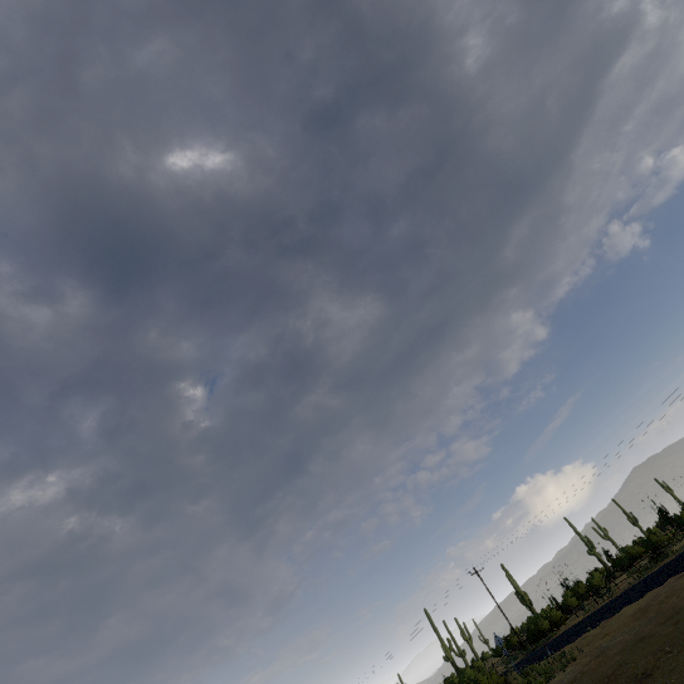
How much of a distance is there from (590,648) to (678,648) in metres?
10.3

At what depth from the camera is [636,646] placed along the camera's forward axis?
15072mm

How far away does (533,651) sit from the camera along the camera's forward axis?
1382 inches

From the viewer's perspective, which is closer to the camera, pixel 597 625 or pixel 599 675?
pixel 599 675

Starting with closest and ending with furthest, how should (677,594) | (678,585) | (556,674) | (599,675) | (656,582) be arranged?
(599,675)
(677,594)
(678,585)
(556,674)
(656,582)

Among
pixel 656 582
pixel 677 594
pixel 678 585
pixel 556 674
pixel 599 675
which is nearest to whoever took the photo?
pixel 599 675

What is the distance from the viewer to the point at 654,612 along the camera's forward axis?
17515mm

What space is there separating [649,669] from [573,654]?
37.2ft

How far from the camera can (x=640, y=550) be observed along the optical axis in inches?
1705

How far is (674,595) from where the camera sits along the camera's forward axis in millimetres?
17594

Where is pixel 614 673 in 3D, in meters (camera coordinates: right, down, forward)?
(9.74, 11.72, 14.09)

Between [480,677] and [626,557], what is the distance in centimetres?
3170

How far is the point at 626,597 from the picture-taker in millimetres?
25440

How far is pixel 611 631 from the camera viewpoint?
785 inches

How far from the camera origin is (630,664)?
45.1 ft

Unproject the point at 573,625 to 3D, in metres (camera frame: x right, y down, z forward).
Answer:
(18.89, 22.79, 32.08)

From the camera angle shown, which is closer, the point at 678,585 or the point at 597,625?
the point at 678,585

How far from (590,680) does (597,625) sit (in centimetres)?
1031

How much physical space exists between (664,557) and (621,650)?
19261 millimetres

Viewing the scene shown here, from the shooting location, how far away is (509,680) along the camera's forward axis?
23265 millimetres

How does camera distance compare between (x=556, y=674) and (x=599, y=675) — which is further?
(x=556, y=674)

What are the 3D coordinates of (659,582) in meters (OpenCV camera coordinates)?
(17.89, 13.43, 21.99)

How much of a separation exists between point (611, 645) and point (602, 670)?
3.03 metres
